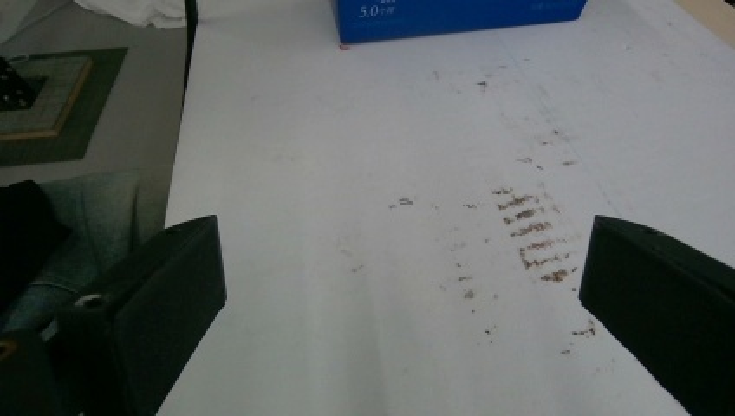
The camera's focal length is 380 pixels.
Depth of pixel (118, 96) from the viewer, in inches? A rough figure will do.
52 inches
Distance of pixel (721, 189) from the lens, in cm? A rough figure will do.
26 centimeters
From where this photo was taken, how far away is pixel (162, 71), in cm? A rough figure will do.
140 centimeters
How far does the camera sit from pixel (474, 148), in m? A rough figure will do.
0.28 meters
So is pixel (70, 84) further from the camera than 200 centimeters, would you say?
no
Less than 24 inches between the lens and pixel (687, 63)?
yes
